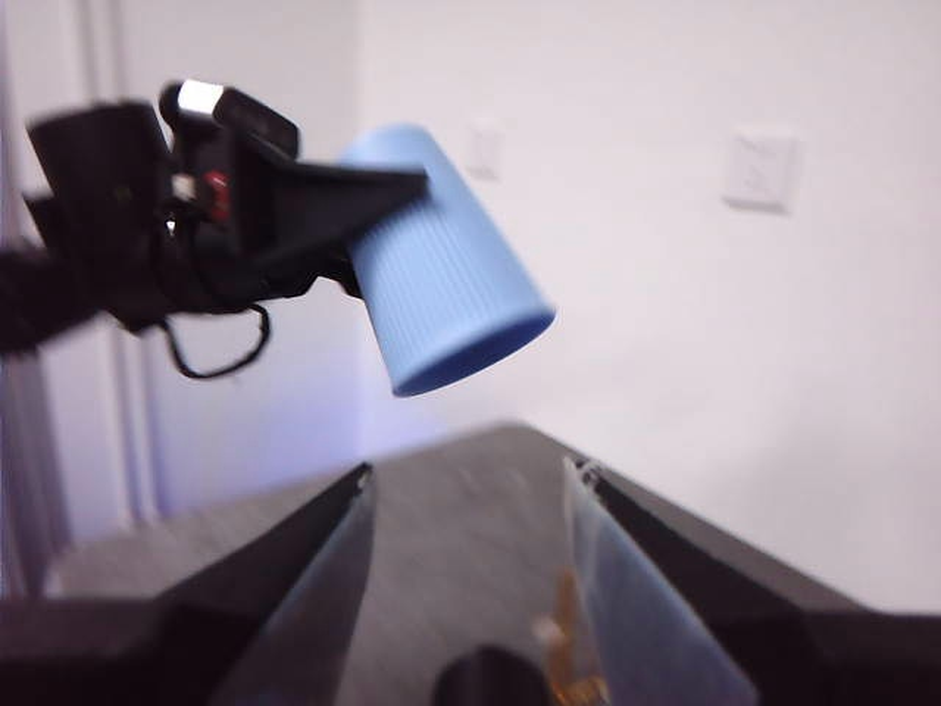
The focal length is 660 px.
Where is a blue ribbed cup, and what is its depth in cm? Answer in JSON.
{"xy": [452, 300], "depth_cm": 24.1}
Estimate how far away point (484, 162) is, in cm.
114.1
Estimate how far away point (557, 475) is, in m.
1.039
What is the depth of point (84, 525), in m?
1.324
